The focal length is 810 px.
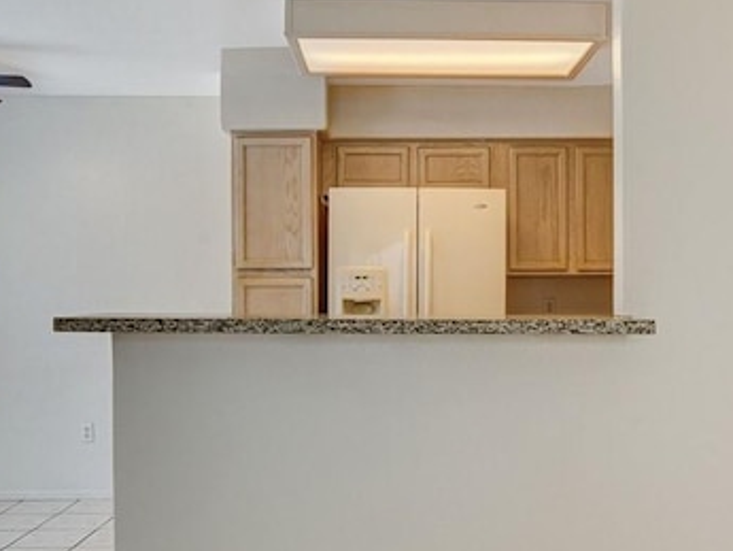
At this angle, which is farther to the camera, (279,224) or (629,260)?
(279,224)

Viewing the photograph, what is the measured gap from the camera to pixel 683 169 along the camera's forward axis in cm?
222

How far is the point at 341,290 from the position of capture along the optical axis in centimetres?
404

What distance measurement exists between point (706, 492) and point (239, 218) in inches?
106

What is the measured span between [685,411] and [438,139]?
8.49 feet

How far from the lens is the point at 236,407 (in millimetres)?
2305

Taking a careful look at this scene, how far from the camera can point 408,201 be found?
13.4 ft

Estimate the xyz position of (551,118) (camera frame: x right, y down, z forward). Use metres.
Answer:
(1.03, -0.87, 4.45)

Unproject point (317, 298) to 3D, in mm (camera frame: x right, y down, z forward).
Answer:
(-248, 122, 4210)

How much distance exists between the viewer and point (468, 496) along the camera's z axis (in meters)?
2.26

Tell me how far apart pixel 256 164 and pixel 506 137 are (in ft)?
4.55

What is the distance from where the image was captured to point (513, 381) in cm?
225

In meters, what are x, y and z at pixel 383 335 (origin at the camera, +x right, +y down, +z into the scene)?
(0.05, 0.17, 2.25)

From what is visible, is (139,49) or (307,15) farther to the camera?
(139,49)

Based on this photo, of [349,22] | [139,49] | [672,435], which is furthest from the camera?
[139,49]

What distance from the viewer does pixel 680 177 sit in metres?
2.22

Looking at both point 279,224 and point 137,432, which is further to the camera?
point 279,224

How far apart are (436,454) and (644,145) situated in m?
1.04

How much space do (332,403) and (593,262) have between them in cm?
259

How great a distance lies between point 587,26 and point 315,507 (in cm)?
215

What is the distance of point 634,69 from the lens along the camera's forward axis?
7.31 ft

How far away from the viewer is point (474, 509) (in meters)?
2.25

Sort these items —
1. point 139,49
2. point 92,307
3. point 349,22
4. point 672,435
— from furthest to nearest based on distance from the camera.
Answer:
point 92,307
point 139,49
point 349,22
point 672,435
